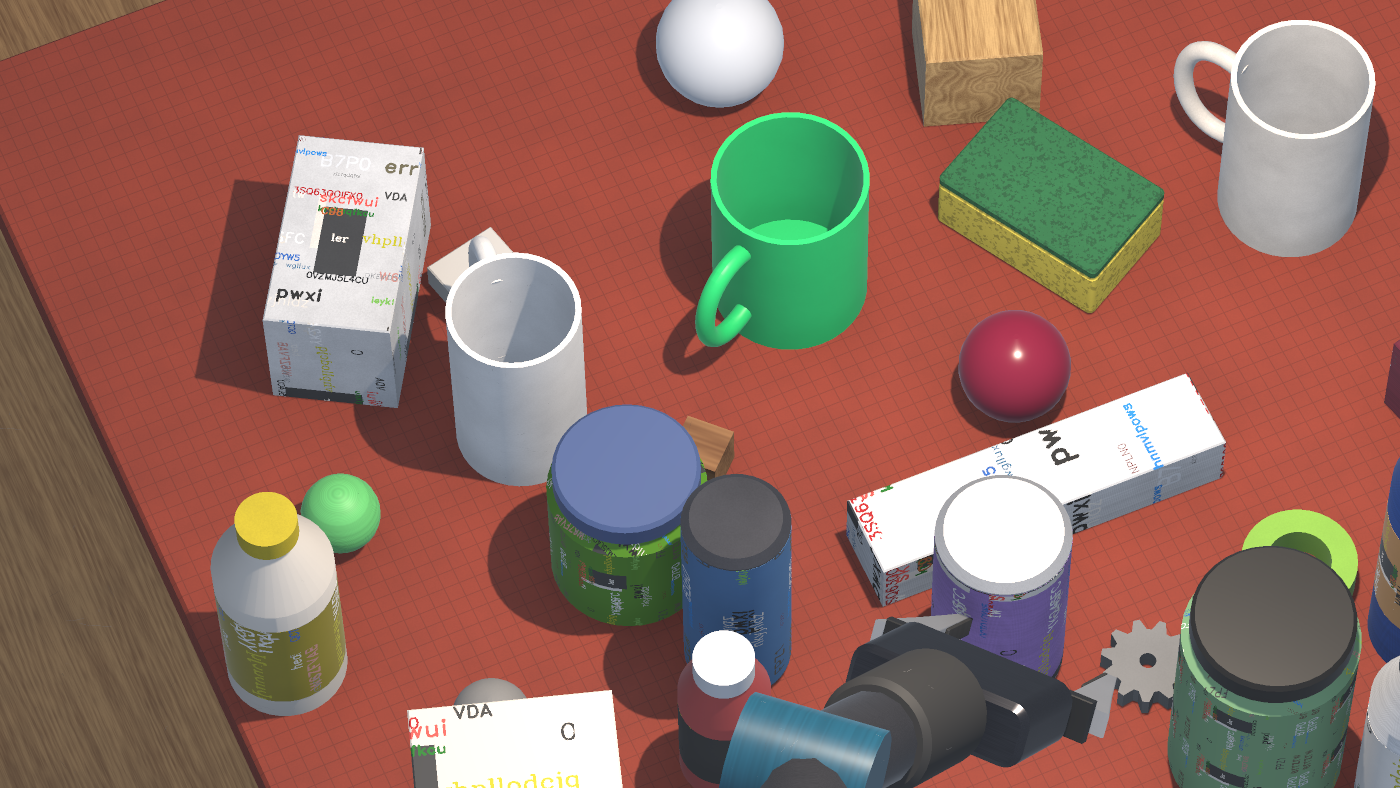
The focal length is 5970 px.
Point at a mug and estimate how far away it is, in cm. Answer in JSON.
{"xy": [514, 362], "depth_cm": 302.9}
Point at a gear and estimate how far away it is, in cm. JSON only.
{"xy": [1140, 654], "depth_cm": 294.2}
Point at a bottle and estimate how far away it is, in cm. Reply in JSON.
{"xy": [279, 608], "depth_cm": 285.6}
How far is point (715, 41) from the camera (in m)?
3.075
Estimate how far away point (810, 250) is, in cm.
297.1
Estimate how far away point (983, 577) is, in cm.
283.9
